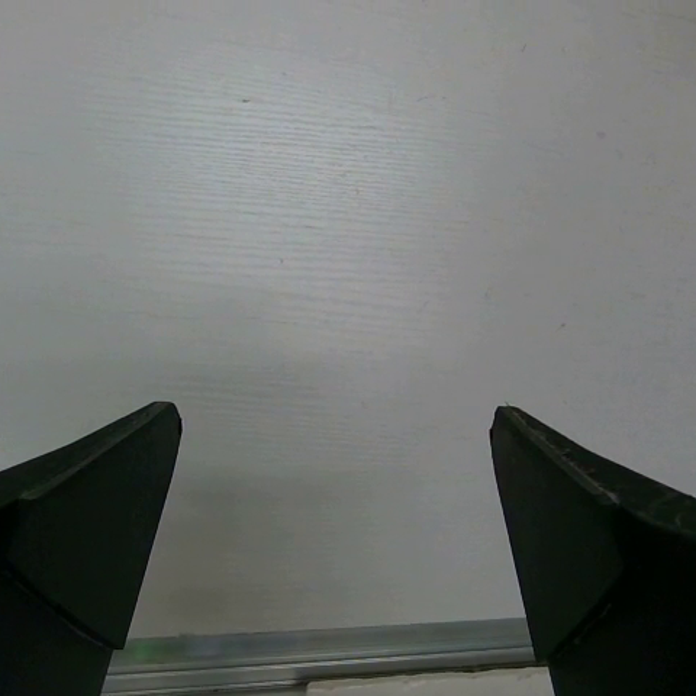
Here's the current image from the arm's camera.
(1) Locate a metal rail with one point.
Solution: 321,650
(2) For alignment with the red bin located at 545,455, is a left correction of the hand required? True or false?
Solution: Can't see any red bin.
